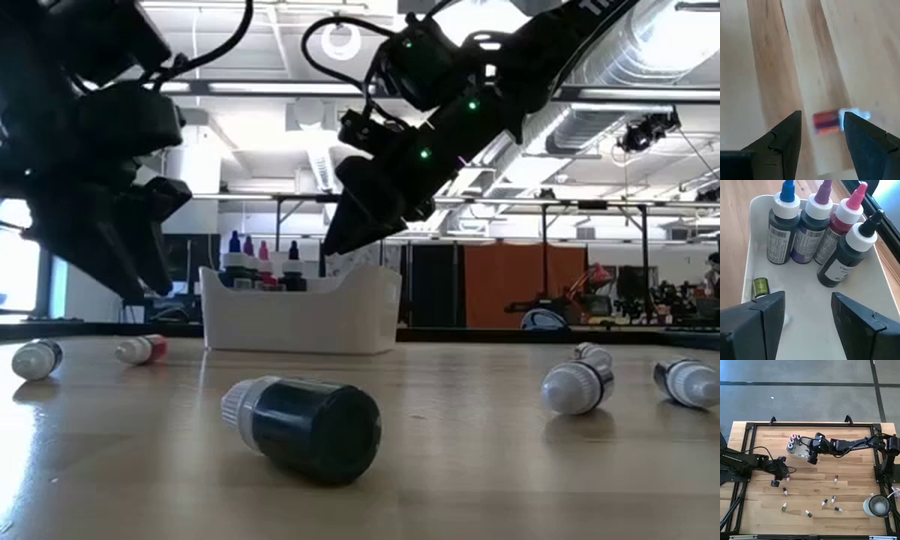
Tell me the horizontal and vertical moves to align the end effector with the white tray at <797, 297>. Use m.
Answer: left: 0.008 and down: 0.054
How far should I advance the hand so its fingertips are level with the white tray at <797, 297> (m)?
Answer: 0.091
